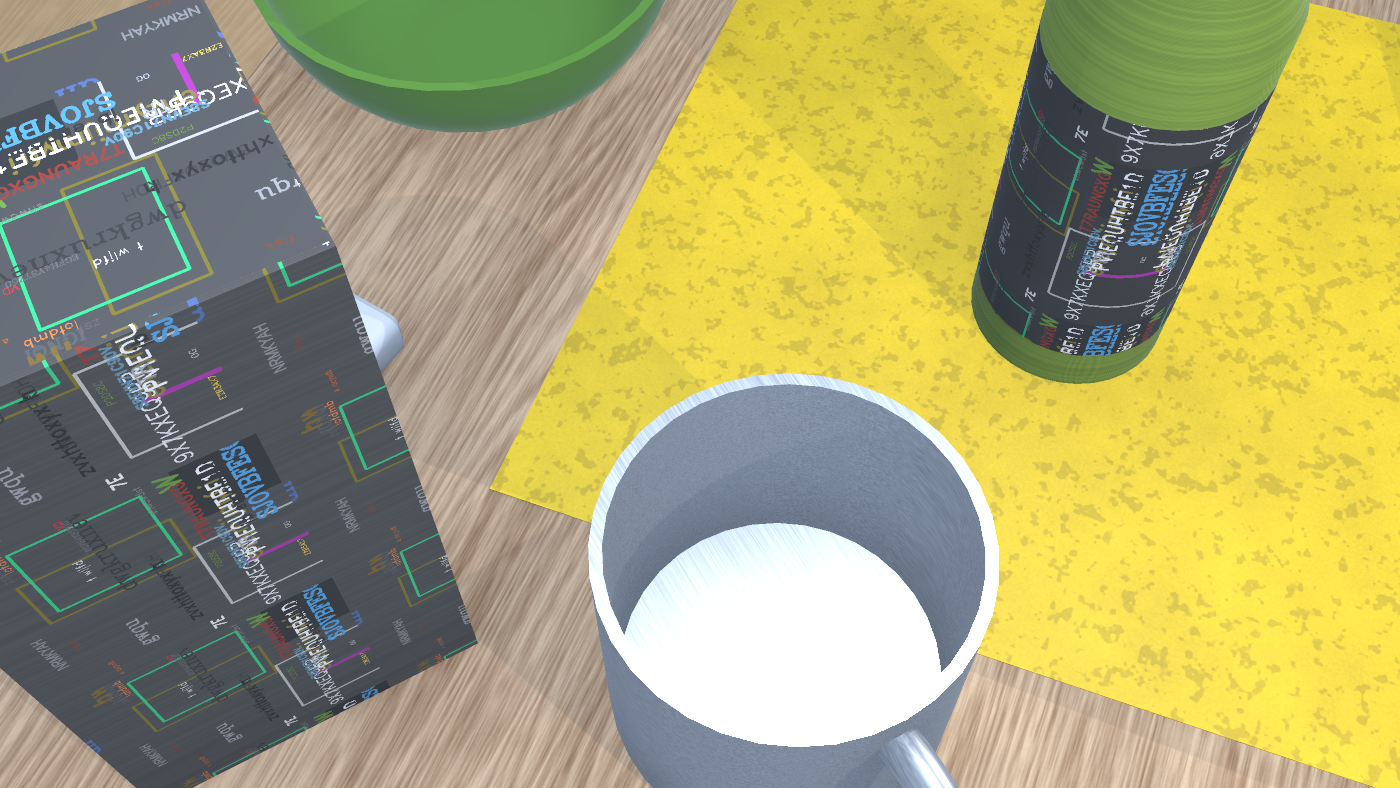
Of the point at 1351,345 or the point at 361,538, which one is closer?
the point at 361,538

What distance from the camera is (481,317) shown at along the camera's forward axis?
44.3cm

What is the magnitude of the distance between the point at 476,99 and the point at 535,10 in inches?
3.61

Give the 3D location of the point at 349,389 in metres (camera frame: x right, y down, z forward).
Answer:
(-0.065, -0.001, 0.272)

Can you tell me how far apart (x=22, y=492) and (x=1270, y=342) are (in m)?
0.343

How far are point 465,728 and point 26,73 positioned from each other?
0.193 meters

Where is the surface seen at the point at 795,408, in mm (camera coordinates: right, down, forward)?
(23, 3, 349)

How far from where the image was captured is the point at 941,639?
14.76 inches

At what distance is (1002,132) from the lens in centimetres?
48.0

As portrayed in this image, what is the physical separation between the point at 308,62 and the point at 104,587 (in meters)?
0.204

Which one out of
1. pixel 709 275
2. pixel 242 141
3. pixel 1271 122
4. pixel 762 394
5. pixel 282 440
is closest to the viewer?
pixel 242 141

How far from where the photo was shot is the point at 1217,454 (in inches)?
16.38

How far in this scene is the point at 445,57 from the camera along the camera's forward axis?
1.621 ft

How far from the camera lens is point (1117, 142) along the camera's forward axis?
13.51 inches

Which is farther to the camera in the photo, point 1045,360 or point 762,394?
point 1045,360

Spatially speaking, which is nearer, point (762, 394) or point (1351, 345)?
point (762, 394)

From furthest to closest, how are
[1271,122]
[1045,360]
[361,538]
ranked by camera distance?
[1271,122]
[1045,360]
[361,538]

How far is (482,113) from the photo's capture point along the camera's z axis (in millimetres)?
435

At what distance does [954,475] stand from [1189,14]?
0.366ft

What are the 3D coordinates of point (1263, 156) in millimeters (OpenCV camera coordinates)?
(183, -77, 474)

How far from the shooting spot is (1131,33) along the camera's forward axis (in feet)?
1.049

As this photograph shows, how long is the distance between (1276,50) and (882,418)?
0.119 m

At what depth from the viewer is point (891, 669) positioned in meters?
0.379
